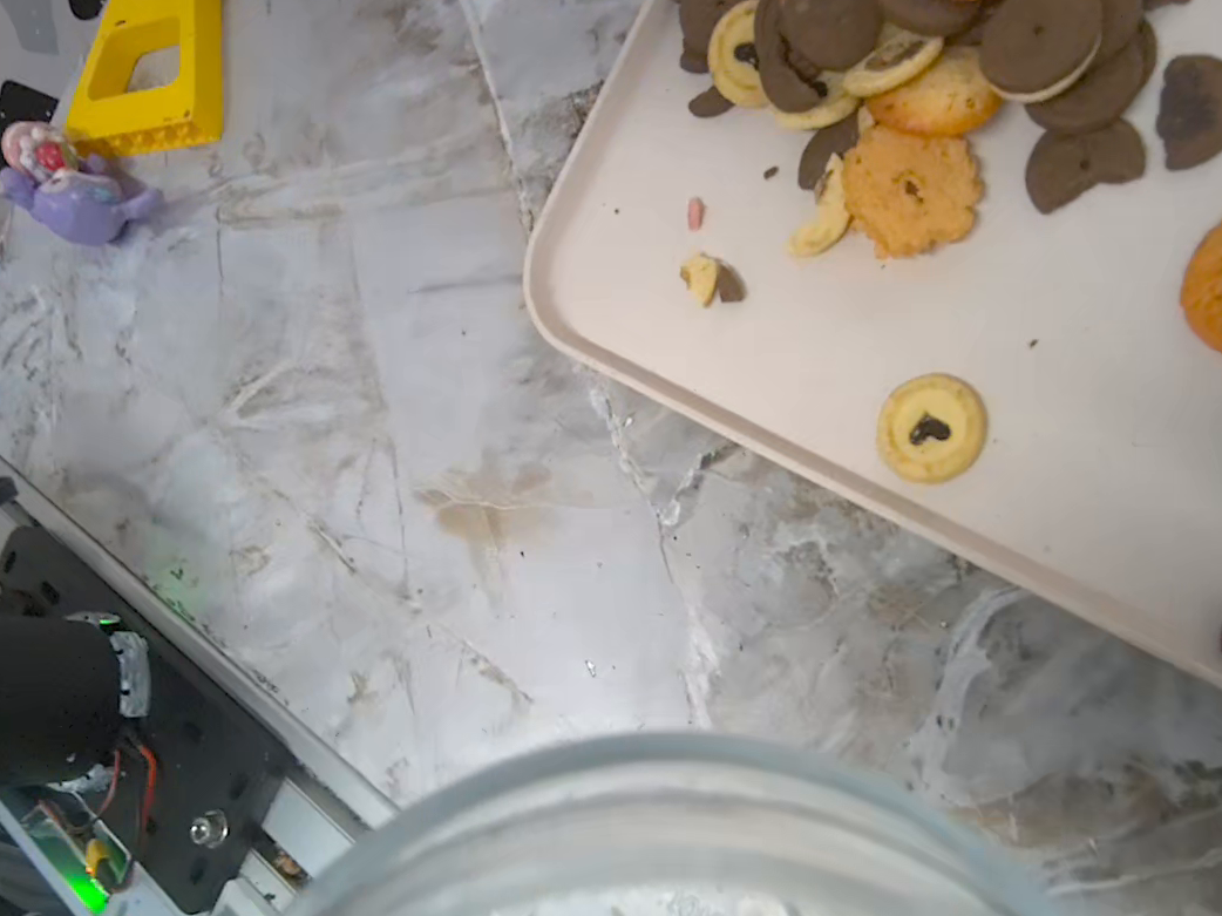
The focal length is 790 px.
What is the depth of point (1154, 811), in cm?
20.5
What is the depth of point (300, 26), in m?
0.37
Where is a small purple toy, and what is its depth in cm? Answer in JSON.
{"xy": [56, 184], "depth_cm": 36.8}
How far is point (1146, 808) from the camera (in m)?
0.21
